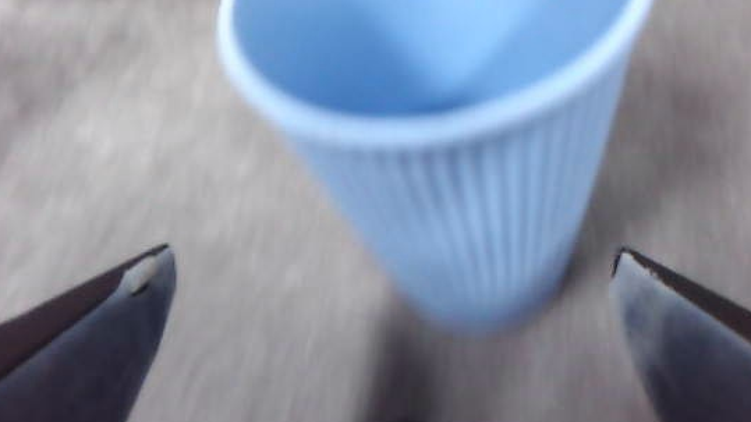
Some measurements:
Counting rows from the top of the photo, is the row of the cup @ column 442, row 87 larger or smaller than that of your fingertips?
Smaller
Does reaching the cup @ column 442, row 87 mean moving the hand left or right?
Right
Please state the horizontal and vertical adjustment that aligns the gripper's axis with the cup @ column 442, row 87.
1.3 cm right / 2.1 cm up
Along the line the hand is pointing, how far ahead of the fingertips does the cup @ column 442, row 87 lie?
6.1 cm
